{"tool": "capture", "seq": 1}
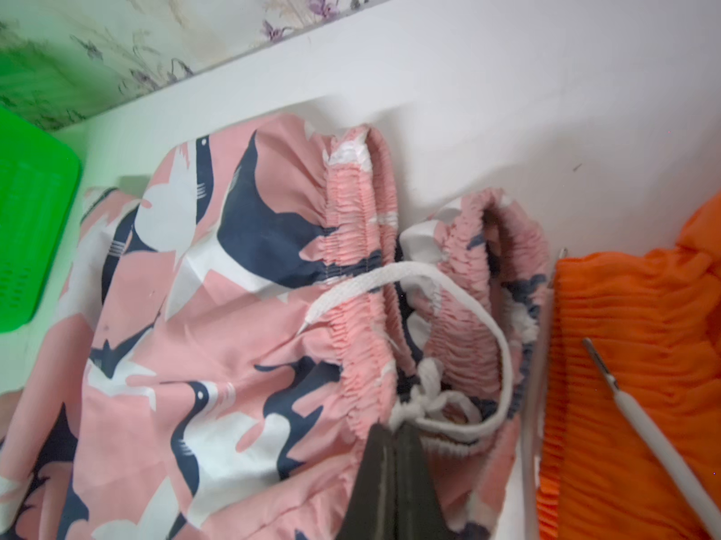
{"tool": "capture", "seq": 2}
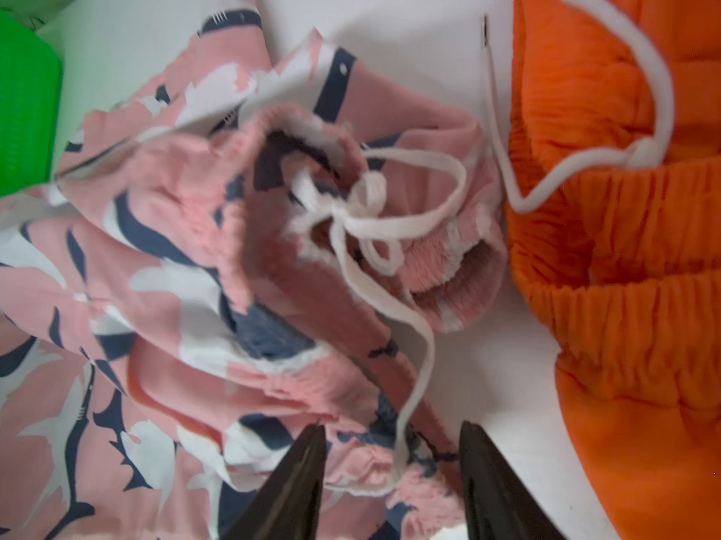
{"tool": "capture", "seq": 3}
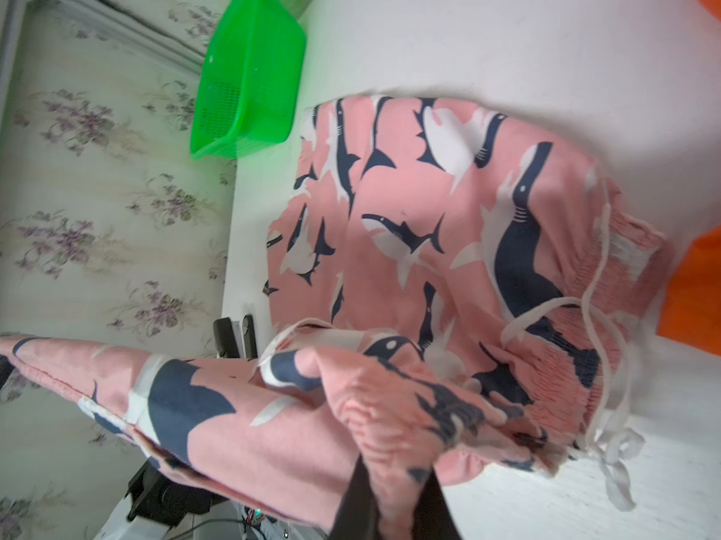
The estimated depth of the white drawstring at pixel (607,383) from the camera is 6 inches.
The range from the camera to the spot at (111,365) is 7 inches.
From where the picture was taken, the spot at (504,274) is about 8 inches away.
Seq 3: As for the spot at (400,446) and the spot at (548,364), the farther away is the spot at (548,364).
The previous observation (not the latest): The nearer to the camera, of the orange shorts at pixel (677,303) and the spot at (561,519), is the orange shorts at pixel (677,303).
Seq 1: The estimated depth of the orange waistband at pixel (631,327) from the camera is 4 inches.
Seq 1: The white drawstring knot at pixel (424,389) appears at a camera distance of 4 inches.
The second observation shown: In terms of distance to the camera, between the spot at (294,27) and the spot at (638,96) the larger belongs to the spot at (294,27).
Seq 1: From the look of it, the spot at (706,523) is 3 inches from the camera.
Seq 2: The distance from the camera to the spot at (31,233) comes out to 6 inches.
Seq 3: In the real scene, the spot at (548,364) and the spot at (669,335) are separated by 2 inches, point to point.
